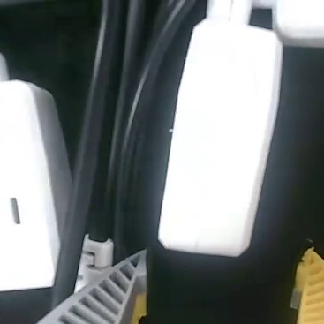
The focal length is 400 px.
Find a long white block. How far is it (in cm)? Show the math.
Position in the image: (221, 133)
Edge pixels: (174, 119), (272, 134)
Apparent size = sqrt((272 - 174)^2 + (134 - 119)^2) = 99 px
Physical size ≈ 2.0 cm
Distance from the camera = focal length * physical size / apparent size = 400 * 2.0 / 99 = 8.1 cm
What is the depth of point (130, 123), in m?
0.106
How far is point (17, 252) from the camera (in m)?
0.097
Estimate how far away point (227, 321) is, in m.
0.129
